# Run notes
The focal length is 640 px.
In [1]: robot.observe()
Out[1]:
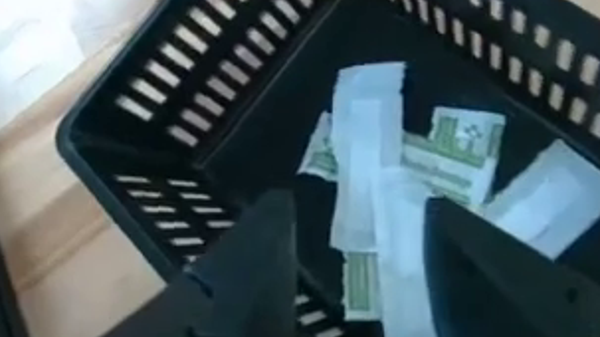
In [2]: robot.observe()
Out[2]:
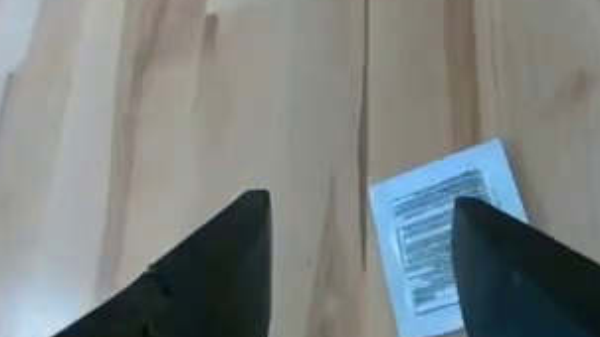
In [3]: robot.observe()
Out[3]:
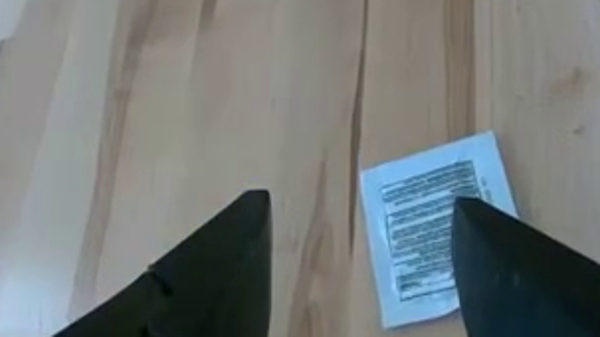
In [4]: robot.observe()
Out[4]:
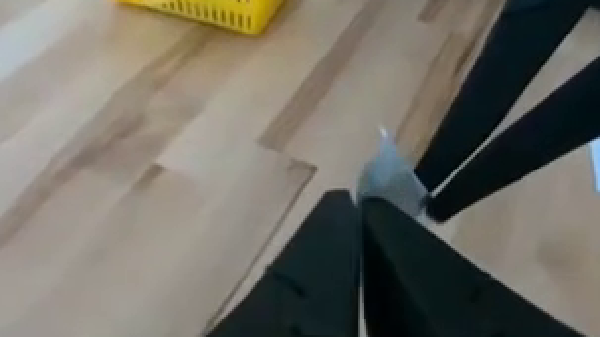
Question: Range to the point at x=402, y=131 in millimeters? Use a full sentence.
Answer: In this image, the depth of the point at x=402, y=131 is roughly 410 mm.

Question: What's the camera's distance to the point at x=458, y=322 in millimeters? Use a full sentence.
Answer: From the lens, the point at x=458, y=322 is about 67 mm away.

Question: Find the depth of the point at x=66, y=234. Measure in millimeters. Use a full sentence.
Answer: The camera is separated from the point at x=66, y=234 by 341 mm.

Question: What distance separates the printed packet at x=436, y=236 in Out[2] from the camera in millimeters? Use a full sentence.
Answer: Seen from the camera, the printed packet at x=436, y=236 in Out[2] lies at a depth of 218 mm.

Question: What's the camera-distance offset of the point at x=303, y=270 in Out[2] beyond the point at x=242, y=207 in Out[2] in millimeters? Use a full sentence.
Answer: From the camera, the point at x=303, y=270 in Out[2] is more distant than the point at x=242, y=207 in Out[2] by 140 mm.

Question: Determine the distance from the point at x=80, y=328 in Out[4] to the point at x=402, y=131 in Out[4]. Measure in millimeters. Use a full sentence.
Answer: The real-world distance between the point at x=80, y=328 in Out[4] and the point at x=402, y=131 in Out[4] is approximately 220 mm.

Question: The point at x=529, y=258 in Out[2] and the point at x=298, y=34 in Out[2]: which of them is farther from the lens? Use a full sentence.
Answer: Of the two, the point at x=529, y=258 in Out[2] and the point at x=298, y=34 in Out[2], the farther is the point at x=298, y=34 in Out[2].

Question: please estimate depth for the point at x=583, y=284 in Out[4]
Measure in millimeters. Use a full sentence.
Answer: The camera's distance to the point at x=583, y=284 in Out[4] comes out to 337 mm.

